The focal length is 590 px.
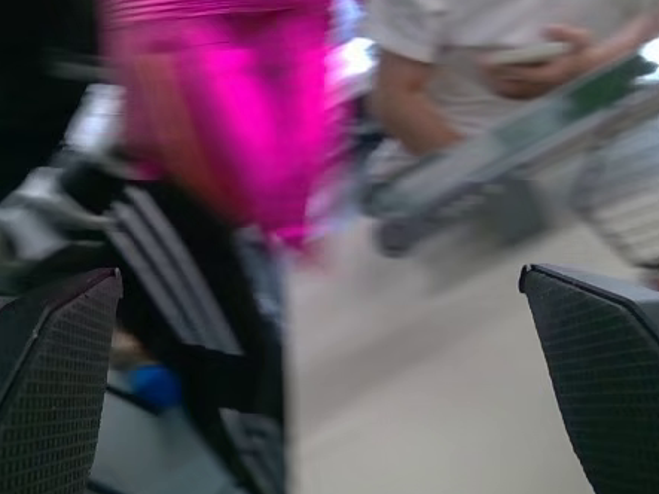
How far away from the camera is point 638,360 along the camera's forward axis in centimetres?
7.5

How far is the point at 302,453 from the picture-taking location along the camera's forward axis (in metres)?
0.414

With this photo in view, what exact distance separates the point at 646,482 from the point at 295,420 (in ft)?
1.294

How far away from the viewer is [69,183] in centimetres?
40.8

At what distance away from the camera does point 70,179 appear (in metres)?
0.407

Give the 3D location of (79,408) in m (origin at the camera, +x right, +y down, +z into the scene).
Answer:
(-0.034, 0.022, 0.077)

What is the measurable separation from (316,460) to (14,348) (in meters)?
0.366

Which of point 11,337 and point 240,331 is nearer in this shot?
point 11,337

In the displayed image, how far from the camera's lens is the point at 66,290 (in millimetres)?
79

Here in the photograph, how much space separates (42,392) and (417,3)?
916mm

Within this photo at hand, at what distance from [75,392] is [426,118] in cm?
88.6

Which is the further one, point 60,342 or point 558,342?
point 558,342

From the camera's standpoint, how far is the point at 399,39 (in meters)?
0.896

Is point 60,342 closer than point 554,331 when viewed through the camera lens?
Yes

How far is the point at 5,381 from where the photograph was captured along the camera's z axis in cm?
6.0

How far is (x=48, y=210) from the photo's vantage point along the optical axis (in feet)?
1.320

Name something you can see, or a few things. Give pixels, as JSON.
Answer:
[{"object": "bag", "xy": [223, 58]}]

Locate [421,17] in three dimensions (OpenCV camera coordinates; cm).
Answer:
(13.7, -34.4, 88.5)
